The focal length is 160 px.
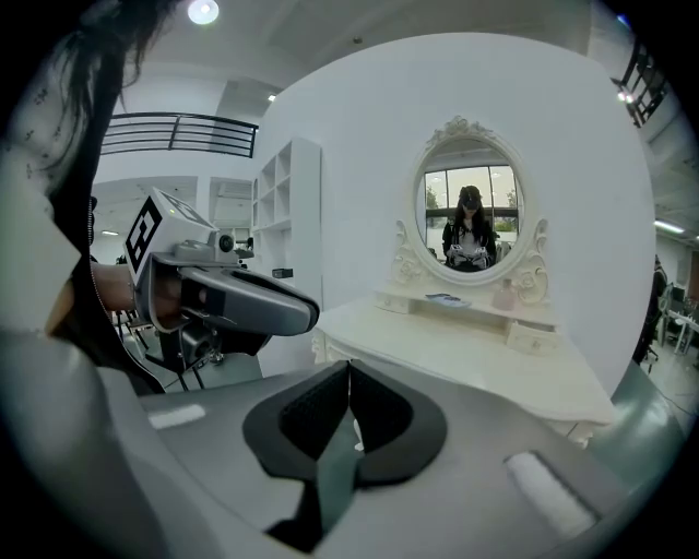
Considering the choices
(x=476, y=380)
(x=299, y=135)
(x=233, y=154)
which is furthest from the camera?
(x=233, y=154)

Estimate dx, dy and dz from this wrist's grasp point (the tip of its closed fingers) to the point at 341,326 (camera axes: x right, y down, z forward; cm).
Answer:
(-2.6, 11.1, 45.7)

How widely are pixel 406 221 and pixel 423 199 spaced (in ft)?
0.423

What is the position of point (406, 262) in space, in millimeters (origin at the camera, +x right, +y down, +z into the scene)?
(254, -81, 721)

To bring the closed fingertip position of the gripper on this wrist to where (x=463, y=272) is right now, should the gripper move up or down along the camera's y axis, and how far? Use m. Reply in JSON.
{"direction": "up", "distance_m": 0.085}

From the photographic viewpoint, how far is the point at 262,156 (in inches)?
76.52

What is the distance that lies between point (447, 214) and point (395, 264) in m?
0.319

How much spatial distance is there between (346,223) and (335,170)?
39.8 centimetres

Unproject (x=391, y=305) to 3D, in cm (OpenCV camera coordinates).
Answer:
(17.3, 10.5, 68.2)

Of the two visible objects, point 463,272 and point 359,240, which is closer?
point 463,272

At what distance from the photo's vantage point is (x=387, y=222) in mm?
804

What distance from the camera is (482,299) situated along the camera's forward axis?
527 millimetres

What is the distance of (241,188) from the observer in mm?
2420

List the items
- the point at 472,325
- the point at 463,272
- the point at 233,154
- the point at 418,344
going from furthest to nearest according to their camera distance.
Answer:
the point at 233,154, the point at 463,272, the point at 472,325, the point at 418,344

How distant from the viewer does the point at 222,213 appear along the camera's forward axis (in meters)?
2.436

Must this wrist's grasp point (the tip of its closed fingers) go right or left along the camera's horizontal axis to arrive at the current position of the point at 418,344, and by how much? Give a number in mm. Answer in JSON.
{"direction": "right", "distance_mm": 207}

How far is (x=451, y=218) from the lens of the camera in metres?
0.610

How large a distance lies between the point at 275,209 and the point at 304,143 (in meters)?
0.536

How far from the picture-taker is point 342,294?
1.122 metres

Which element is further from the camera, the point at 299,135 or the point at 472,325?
the point at 299,135

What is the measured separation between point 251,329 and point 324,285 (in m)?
1.161

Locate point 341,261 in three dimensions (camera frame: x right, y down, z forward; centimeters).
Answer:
(-6.2, -12.6, 108.8)

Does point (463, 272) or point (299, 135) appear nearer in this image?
point (463, 272)

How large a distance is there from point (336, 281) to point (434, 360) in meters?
0.858

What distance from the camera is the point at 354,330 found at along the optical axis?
54.1cm

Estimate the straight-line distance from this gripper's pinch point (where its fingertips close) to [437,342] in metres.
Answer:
0.455

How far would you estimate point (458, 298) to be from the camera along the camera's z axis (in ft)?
1.794
